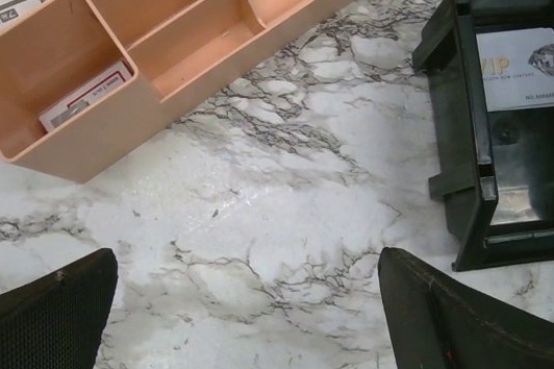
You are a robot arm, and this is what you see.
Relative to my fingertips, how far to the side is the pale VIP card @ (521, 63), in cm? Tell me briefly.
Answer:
Probably 18.7 centimetres to the right.
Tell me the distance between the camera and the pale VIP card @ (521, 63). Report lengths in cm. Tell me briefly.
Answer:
The depth is 31.7 centimetres.
